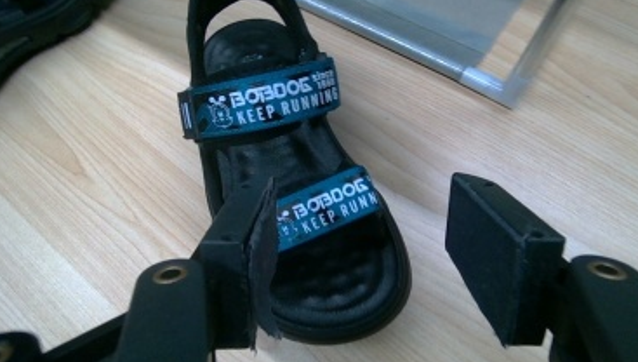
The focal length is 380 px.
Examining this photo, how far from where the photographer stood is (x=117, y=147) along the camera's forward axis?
0.24 metres

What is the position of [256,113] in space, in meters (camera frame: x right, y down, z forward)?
(-0.022, -0.023, 0.133)

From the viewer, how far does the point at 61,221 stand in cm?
22.0

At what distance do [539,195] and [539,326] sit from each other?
148mm

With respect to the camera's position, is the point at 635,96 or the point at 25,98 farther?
the point at 25,98

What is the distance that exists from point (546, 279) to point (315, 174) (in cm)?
10.4

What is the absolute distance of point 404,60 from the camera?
0.24 m

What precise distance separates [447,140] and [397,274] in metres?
0.10

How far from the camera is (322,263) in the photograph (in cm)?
16.8

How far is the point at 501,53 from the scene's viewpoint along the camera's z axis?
23.5cm

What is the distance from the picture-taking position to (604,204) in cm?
19.2

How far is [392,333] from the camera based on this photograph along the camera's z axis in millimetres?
179

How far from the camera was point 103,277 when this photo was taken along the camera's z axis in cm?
20.5

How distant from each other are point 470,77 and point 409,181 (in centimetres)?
7.5

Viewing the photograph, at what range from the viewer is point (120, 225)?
0.708 ft

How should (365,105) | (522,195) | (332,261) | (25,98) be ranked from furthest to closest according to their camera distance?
(25,98)
(365,105)
(522,195)
(332,261)

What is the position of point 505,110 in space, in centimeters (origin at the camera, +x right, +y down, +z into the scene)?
(11.1, -4.2, 22.0)

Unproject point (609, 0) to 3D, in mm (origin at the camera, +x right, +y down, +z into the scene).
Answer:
(195, -121, 244)

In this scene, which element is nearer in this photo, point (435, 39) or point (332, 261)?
point (332, 261)

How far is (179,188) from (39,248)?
3.27 inches

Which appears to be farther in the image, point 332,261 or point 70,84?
point 70,84

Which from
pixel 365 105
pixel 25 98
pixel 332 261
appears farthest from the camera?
pixel 25 98

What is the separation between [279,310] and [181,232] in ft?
0.27
